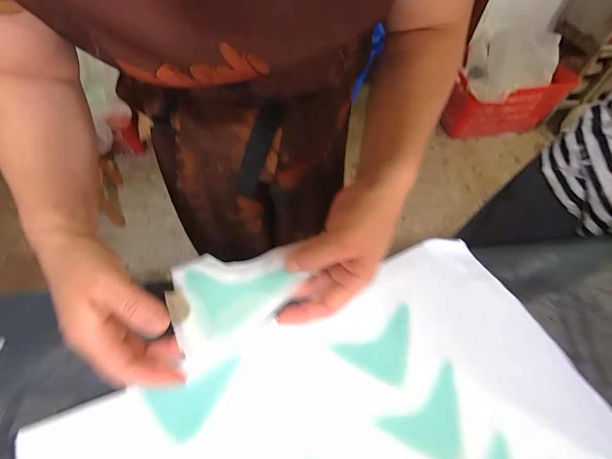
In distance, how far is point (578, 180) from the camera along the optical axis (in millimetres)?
487

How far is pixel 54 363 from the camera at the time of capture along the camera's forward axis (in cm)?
32.9

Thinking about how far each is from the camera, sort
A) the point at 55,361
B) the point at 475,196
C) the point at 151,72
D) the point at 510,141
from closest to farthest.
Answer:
the point at 151,72, the point at 55,361, the point at 475,196, the point at 510,141

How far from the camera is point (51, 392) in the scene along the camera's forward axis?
316 mm

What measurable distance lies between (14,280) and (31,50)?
4.596ft

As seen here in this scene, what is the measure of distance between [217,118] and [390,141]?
233 millimetres

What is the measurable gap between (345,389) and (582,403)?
0.868ft

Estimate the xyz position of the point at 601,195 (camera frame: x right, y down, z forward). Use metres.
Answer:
(0.465, -0.053, 0.463)

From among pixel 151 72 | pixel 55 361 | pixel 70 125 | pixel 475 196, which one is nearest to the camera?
pixel 151 72

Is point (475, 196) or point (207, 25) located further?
point (475, 196)

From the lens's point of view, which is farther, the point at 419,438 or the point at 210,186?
the point at 210,186

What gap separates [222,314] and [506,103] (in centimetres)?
202.6

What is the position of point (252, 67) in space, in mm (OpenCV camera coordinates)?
(-43, -130, 237)

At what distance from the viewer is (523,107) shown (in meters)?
1.751

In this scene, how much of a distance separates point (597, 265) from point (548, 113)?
1.979 meters

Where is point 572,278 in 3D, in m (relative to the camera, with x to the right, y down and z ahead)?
(0.380, 0.070, 0.420)

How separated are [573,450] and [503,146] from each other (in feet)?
6.490

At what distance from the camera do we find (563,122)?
1.887 m

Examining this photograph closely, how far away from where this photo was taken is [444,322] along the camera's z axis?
37.3cm

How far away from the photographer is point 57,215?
25.0 cm

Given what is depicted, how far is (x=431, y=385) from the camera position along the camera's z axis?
333 mm

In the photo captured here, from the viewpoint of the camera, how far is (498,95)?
157.8cm

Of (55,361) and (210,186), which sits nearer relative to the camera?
(55,361)
